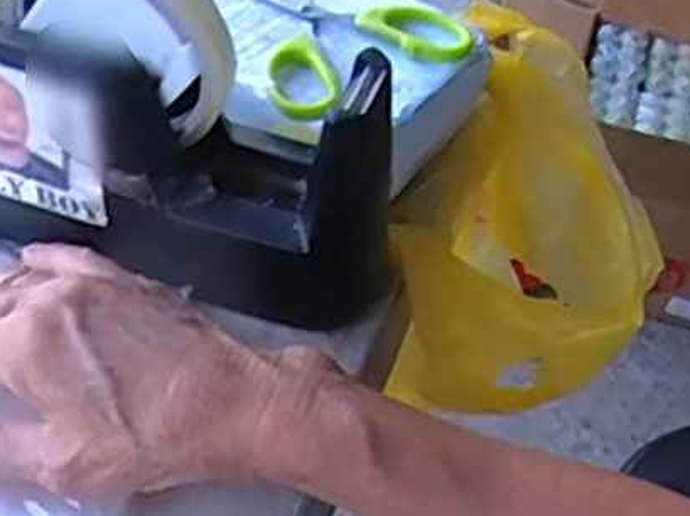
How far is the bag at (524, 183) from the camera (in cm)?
50.9
